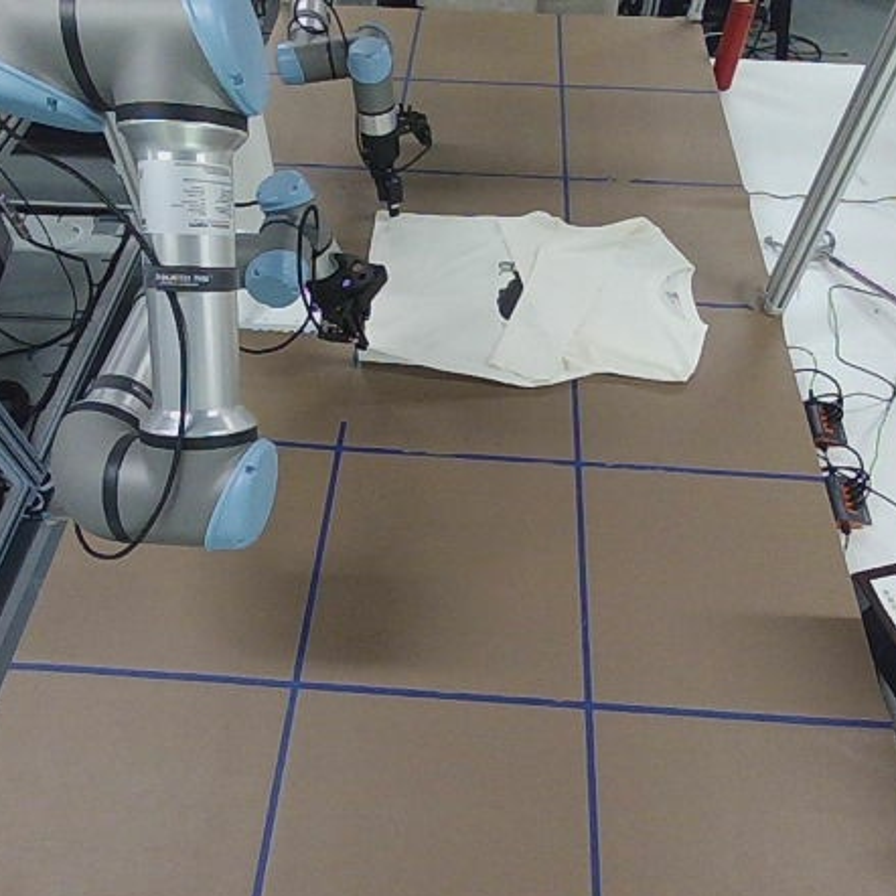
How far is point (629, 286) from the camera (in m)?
1.47
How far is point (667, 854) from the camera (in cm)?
90.6
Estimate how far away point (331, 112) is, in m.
1.85
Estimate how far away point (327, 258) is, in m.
1.12
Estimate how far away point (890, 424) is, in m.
1.42
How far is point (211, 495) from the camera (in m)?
0.73
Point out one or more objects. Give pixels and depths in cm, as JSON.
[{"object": "white-tipped reacher grabber stick", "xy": [828, 246], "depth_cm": 169.6}, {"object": "small orange-black electronics module", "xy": [826, 420], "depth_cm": 138.2}, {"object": "red cylinder", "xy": [738, 31], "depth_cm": 198.8}]
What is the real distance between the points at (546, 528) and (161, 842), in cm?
67.2
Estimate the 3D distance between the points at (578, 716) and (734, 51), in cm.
188.9
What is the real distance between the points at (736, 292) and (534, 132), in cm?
67.5
